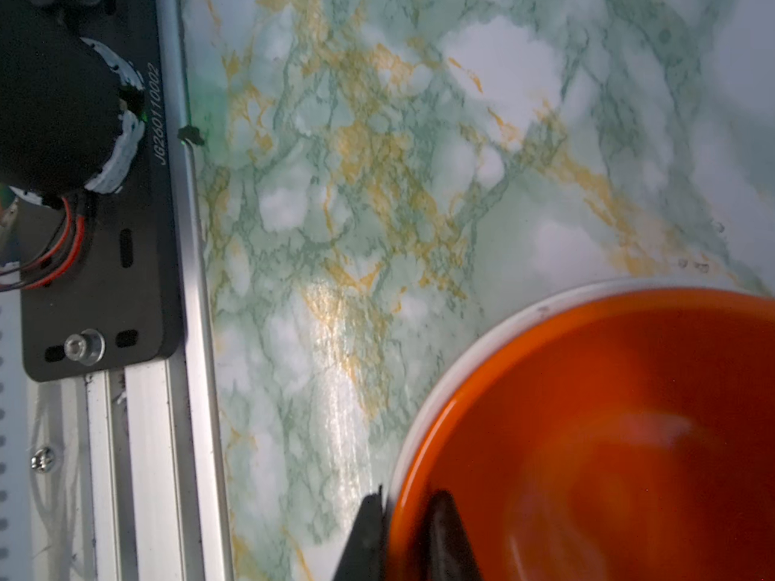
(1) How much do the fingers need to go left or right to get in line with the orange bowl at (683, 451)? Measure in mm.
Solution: It comes to 78 millimeters to the right.
